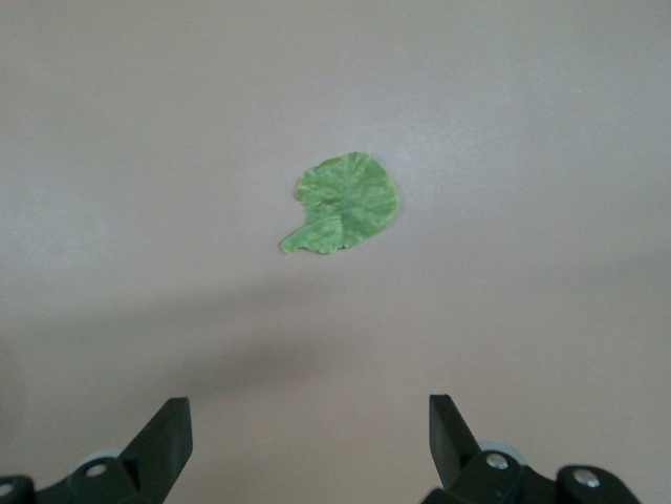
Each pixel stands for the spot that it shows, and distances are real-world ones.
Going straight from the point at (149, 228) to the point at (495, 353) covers 0.439 meters.
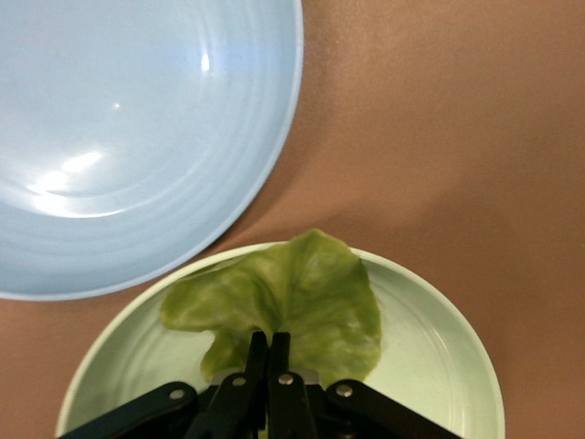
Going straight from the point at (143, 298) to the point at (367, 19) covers 0.155 meters.
